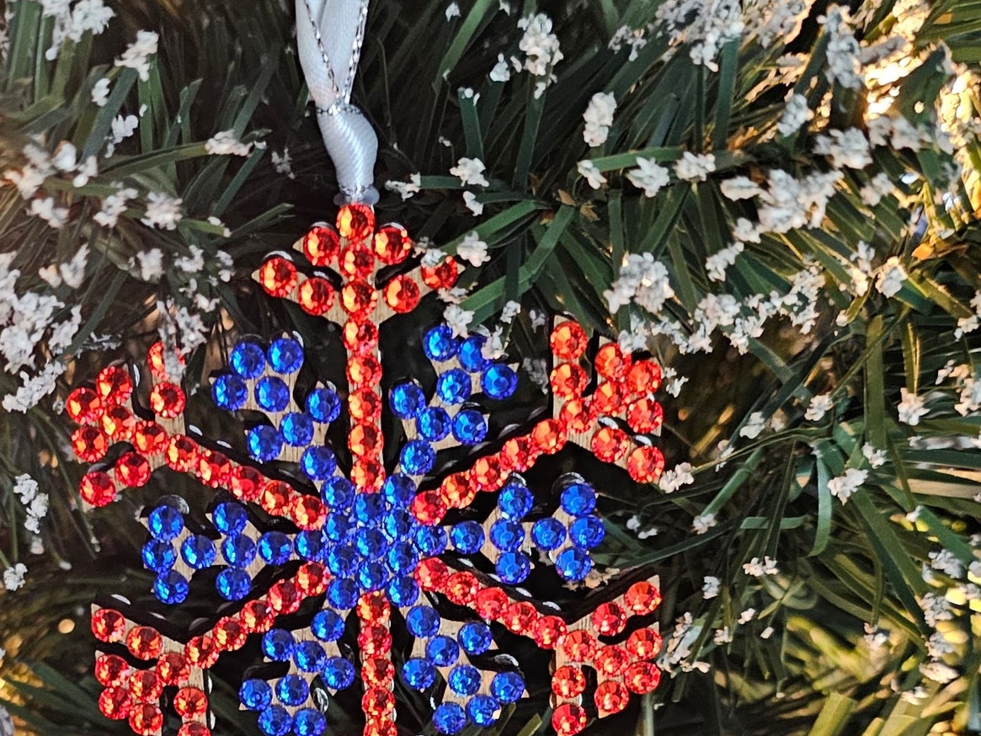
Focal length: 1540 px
Could you estimate how far the snowflake ornament seen at (370, 530) is from the camera?
(A) 318 mm
(B) 214 mm

(B) 214 mm

